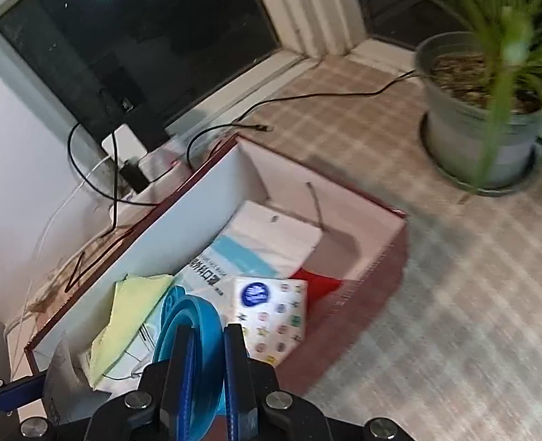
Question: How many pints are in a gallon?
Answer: Eight pints

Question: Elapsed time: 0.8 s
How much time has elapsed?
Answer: The elapsed time is 0.8 s.

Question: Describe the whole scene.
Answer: An open box with dark red edges sits on a brownish patterned surface, holding a few soft-looking packets and a pale yellow-green item. A blue looped object is at the black gripper in the foreground. Black cables run along a window frame behind the box, and a green plant stands in a pot at the upper right.

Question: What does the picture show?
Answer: A black gripper with a blue looped object is above an open box of assorted items, near a window frame and a potted plant.

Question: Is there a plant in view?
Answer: Yes, a green plant is growing in a pot.

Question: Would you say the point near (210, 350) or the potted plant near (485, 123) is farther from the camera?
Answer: The potted plant

